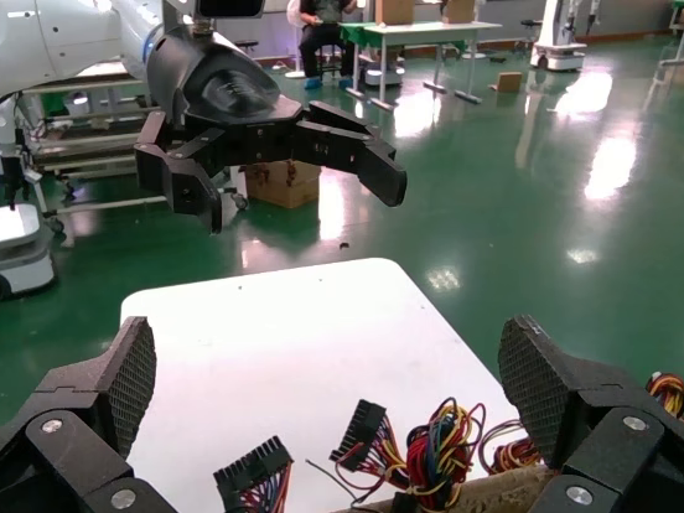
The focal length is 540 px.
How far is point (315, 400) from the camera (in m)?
0.81
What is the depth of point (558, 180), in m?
3.42
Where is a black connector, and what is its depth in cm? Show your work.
Position in the image: (368, 415)
Edge pixels: (342, 466), (376, 404)
Apparent span = sqrt((376 - 342)^2 + (466 - 404)^2) = 71 px
Real span: about 5.1 cm
Depth = focal length * real span / apparent span = 540 * 5.1 / 71 = 38.8 cm
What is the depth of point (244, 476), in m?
0.35
